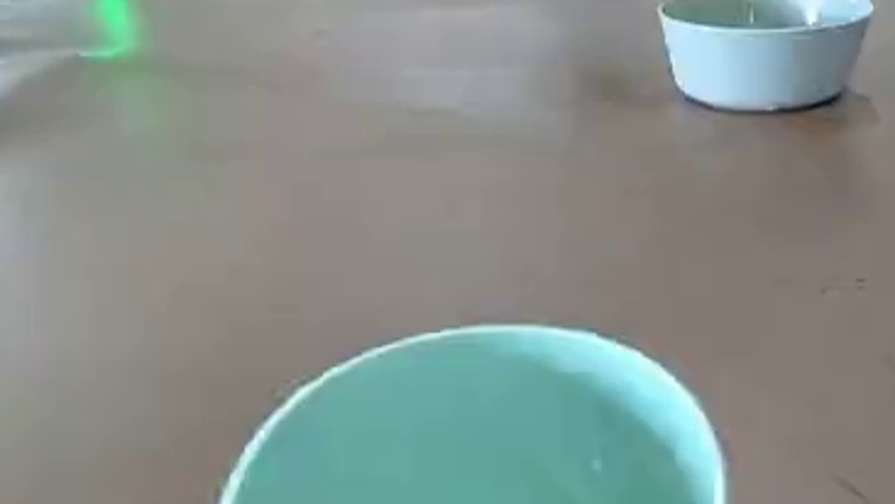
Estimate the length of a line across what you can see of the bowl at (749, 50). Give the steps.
Physical size ~ 10.3 cm
Edge pixels: (666, 46), (859, 46)
Size in the image = 859 - 666 = 193 px
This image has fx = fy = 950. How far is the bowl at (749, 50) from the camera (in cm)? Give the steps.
Distance = focal length * physical size / size in the image = 950 * 10.3 / 193 = 50.7 cm
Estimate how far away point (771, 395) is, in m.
0.285
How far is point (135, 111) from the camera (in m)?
0.587
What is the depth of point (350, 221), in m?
0.415
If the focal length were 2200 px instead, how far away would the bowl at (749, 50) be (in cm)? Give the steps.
Distance = focal length * physical size / size in the image = 2200 * 10.3 / 193 = 117.4 cm
